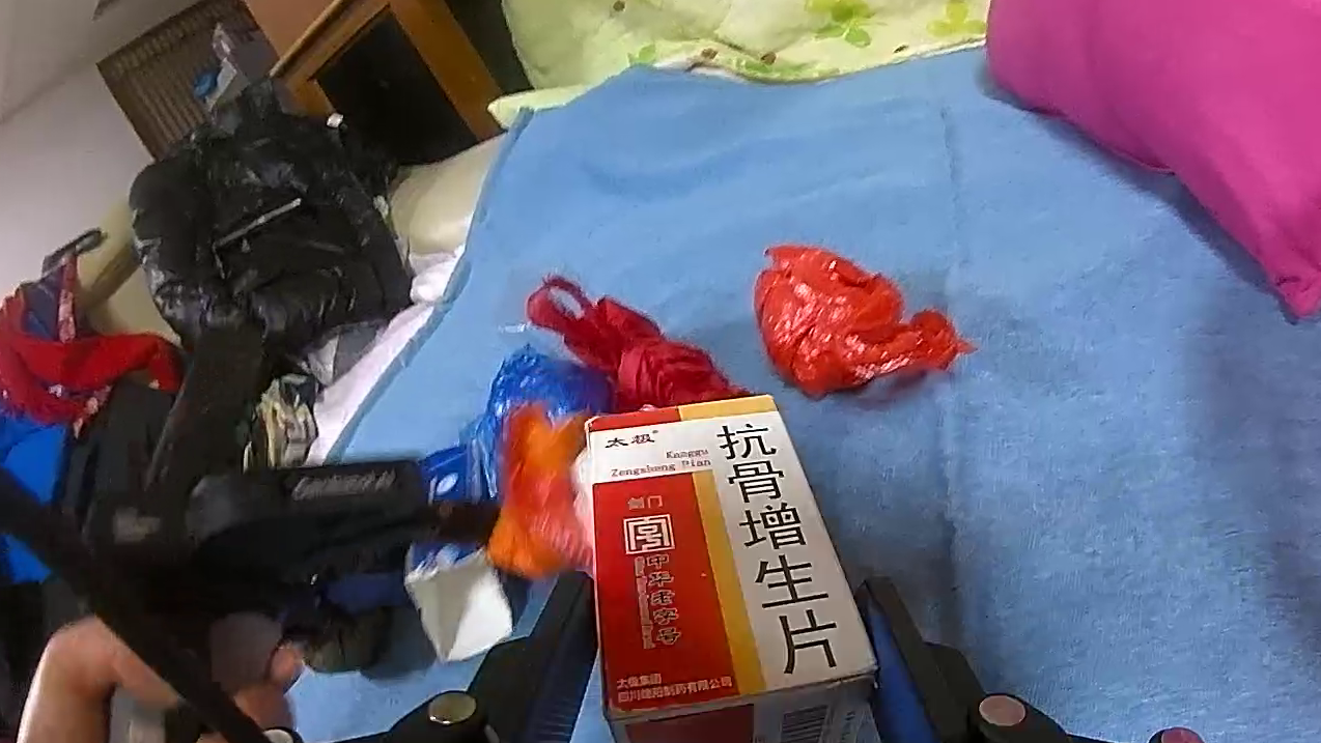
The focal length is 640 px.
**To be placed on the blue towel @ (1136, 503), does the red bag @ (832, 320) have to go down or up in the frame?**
down

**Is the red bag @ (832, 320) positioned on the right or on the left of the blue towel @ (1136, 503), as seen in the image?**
left

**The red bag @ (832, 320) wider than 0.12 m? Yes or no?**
no

